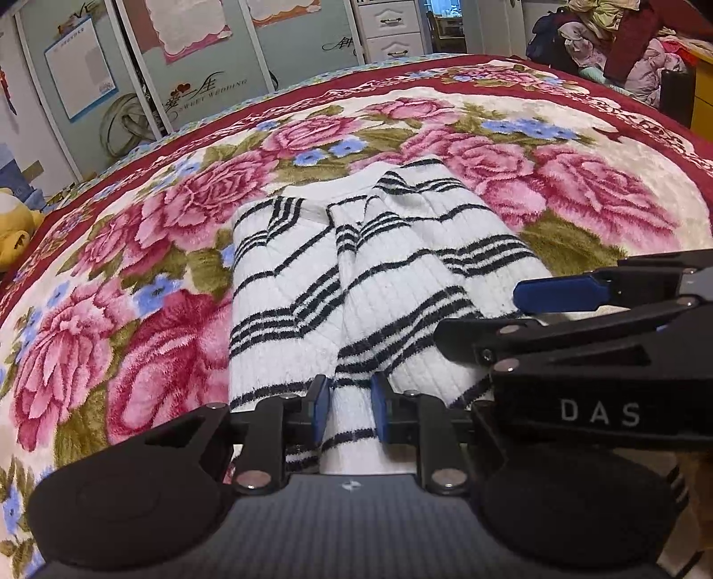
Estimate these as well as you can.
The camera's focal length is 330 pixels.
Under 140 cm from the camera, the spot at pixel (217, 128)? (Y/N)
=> Y
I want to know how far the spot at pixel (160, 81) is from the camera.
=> Around 142.2 cm
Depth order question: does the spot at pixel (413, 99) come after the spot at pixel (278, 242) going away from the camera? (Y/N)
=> Y
